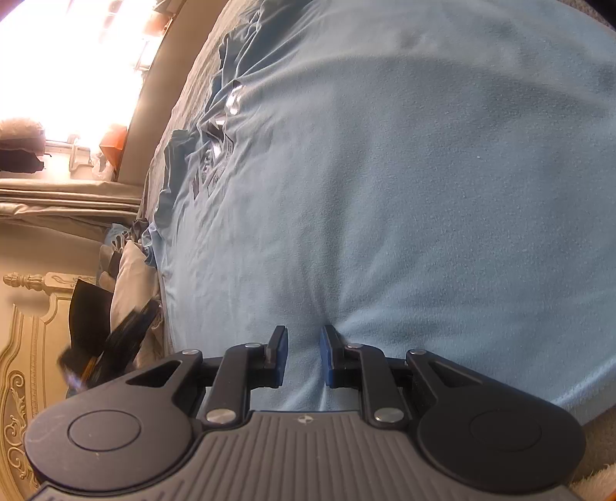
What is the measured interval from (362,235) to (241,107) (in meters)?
0.203

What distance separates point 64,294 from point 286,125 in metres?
1.548

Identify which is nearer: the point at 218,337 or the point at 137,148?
the point at 218,337

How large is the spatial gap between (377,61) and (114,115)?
194.6cm

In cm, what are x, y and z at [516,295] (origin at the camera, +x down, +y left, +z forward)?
(1.0, -7.0, 7.9)

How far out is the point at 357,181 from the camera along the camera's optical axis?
0.136 metres

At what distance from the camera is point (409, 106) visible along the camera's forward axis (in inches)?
4.45

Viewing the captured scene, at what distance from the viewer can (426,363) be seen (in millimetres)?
78

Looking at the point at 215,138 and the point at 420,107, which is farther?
the point at 215,138

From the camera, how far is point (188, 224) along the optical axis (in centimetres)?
34.6

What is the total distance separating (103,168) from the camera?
1.410 m

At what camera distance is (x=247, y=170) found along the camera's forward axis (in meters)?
0.227

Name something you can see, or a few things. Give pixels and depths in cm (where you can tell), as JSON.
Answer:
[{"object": "carved cream headboard", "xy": [34, 347]}, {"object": "blue shirt", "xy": [385, 192], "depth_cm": 12.4}]

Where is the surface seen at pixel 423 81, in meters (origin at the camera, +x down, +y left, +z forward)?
(-0.085, -0.054, 0.106)

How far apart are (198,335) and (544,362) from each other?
0.298 meters

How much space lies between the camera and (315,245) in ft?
0.514

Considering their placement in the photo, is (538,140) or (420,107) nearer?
(538,140)

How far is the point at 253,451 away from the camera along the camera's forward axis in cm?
4.6
